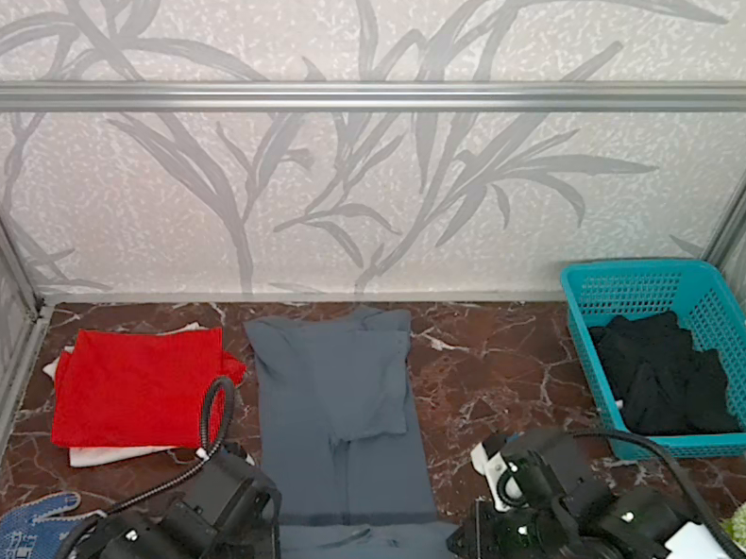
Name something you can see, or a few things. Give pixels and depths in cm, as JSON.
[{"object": "teal plastic basket", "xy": [713, 313], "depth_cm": 111.5}, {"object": "black t-shirt in basket", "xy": [655, 372], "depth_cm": 106.7}]
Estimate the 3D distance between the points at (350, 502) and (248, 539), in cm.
30.7
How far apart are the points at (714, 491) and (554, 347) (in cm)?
32.9
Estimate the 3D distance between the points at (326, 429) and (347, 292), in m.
0.330
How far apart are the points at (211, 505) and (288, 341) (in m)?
0.600
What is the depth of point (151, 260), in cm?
122.6
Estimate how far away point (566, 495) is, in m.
0.617
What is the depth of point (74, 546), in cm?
53.3
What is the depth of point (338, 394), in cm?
108.6
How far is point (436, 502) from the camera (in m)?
0.983
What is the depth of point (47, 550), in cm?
93.6
